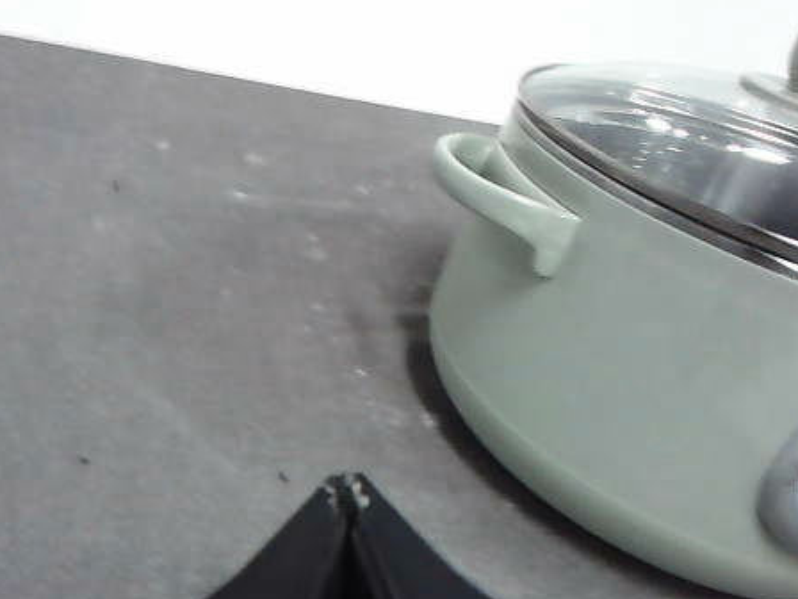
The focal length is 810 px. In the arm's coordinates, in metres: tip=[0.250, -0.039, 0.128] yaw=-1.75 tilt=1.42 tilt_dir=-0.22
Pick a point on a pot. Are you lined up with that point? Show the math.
Pot: pixel (656, 391)
Spot straight below the gripper: below the image
Error right in the image ≈ 0.114 m
Error up in the image ≈ 0.121 m
Image right, in the arm's axes = (cos(yaw), sin(yaw)) = (cos(-1.75), sin(-1.75)) = (-0.178, -0.984)
Image up, in the arm's axes = (-sin(yaw), cos(yaw)) = (0.984, -0.178)
Move = error right × image right + error up × image up = 0.114 × (-0.178, -0.984) + 0.121 × (0.984, -0.178) = (0.099, -0.134) m
Target = tip + move = (0.250, -0.039) + (0.099, -0.134) = (0.349, -0.173) m
Distance to move = √(0.099² + (-0.134)²) = 0.167 m
Lined up (within 0.02 m)? 0.167 ≥ 0.02, so no
